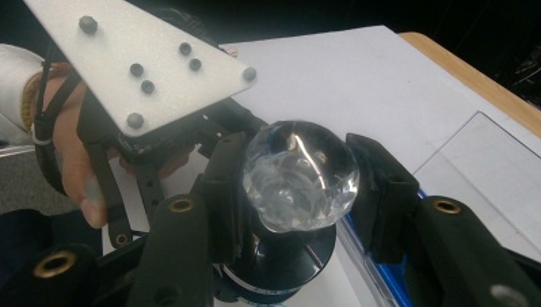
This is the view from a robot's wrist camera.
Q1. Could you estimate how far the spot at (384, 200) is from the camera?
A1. 75 mm.

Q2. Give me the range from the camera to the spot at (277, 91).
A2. 384 mm.

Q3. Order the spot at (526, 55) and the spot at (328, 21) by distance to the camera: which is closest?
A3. The spot at (328, 21).

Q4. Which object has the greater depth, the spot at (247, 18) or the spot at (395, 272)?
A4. The spot at (247, 18).

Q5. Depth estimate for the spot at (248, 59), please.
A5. 432 mm.

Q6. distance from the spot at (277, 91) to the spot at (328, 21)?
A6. 955 mm.

